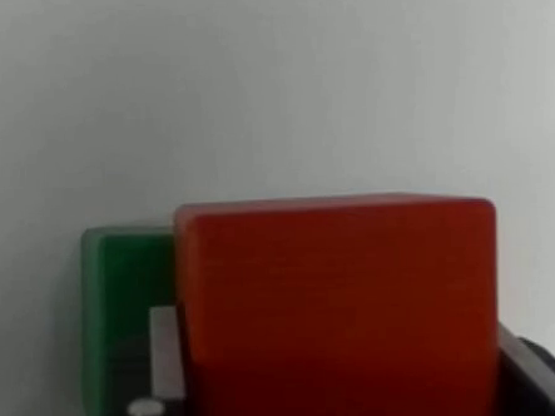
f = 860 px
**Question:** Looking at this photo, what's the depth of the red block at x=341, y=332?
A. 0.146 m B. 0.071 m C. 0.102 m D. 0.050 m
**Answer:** A.

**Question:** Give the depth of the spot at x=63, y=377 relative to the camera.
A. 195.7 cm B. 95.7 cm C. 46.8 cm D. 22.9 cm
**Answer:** D.

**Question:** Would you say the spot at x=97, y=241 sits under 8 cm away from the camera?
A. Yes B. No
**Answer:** B.

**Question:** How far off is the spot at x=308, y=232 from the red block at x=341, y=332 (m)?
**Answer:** 0.018 m

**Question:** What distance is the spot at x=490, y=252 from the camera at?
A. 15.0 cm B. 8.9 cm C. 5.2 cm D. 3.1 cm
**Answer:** A.

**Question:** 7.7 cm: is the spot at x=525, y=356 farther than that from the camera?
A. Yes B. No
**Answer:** A.

